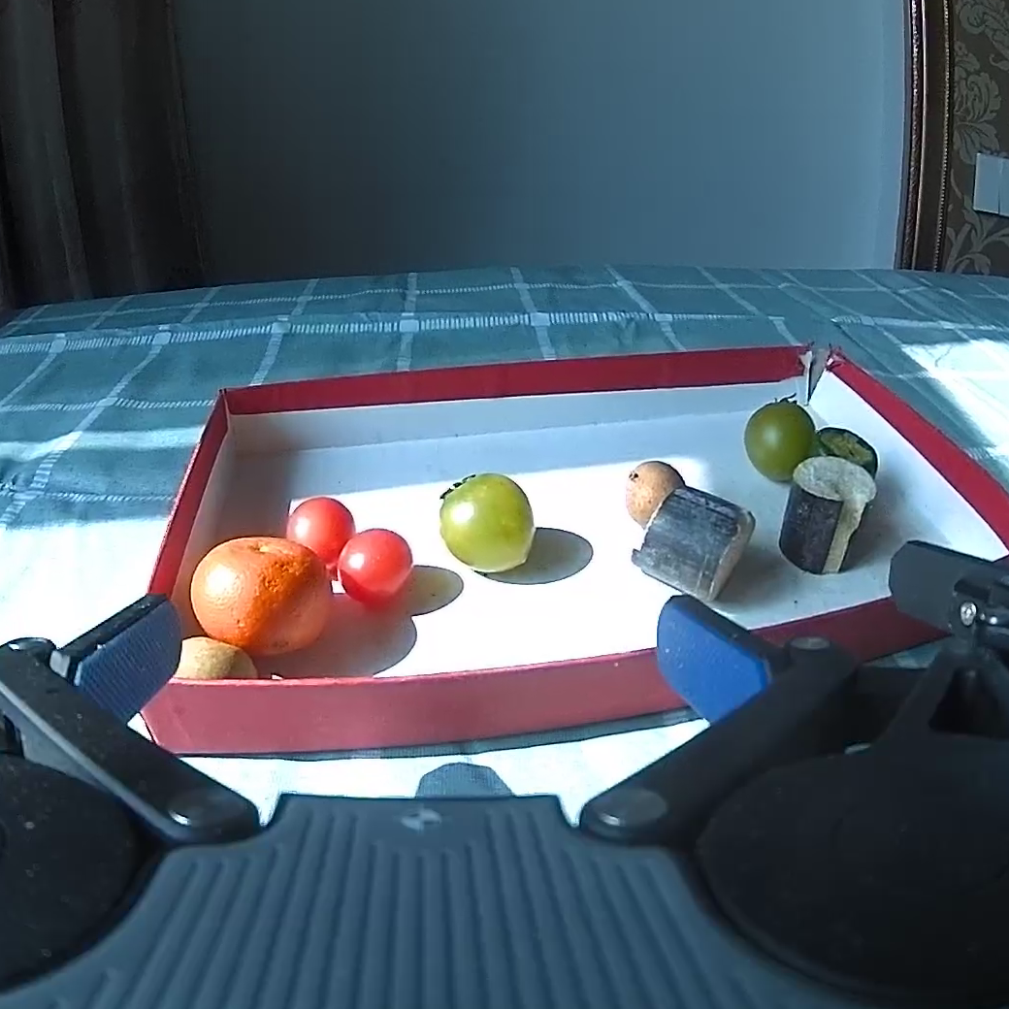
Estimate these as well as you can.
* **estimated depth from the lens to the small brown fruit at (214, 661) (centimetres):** 19.0
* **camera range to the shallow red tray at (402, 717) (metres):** 0.179
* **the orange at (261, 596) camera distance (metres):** 0.203
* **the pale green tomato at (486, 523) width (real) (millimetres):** 34
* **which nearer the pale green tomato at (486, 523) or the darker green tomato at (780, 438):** pale green tomato
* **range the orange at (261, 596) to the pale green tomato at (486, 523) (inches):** 3.3
